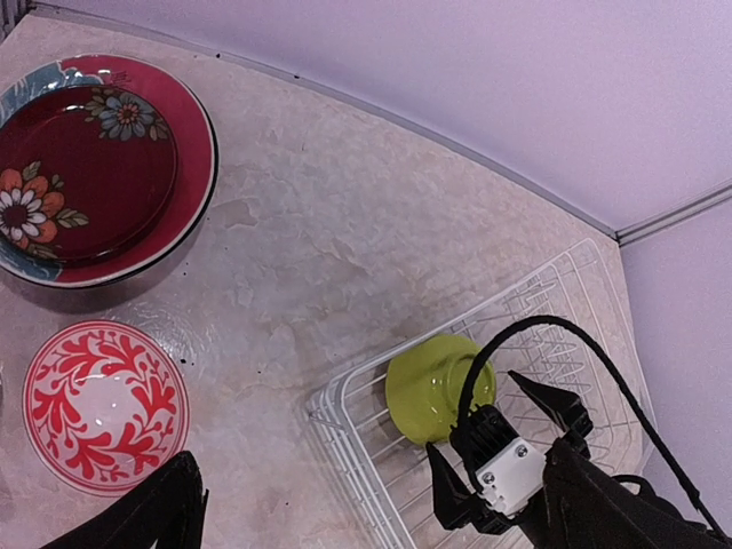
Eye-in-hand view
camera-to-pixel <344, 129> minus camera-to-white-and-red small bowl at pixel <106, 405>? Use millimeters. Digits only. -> 217
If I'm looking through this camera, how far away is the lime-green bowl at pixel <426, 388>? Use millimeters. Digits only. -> 318
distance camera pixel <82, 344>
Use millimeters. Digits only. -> 226
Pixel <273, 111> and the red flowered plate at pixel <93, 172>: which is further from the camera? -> pixel <273, 111>
